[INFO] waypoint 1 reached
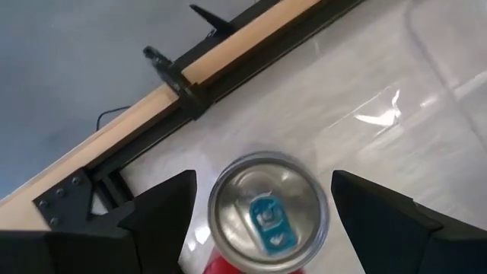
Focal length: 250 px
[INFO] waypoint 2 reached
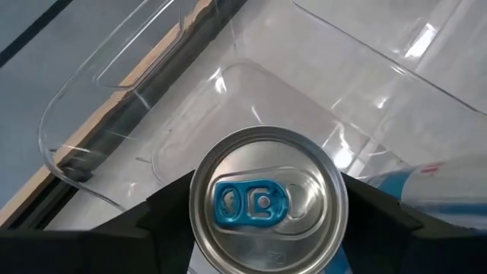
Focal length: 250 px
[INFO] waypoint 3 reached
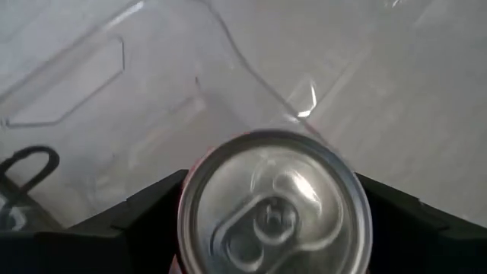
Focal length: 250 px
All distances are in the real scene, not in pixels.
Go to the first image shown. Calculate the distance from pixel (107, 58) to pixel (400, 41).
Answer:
about 29.5cm
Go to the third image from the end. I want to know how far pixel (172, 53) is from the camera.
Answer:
about 25.0cm
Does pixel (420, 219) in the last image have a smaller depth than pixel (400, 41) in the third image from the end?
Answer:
yep
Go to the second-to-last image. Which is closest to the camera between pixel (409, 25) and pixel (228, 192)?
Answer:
pixel (228, 192)
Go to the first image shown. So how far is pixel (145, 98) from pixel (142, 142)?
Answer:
about 4.4cm
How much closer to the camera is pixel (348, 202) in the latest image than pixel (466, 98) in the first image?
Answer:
14.3cm
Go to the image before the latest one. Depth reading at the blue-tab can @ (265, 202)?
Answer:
about 7.4cm
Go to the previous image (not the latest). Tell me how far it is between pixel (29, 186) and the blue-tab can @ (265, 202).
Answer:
about 23.5cm
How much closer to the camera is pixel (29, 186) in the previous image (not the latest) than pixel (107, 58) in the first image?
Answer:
5.3cm
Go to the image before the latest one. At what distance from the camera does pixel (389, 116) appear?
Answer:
about 23.0cm
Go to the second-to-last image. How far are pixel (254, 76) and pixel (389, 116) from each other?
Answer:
about 13.4cm
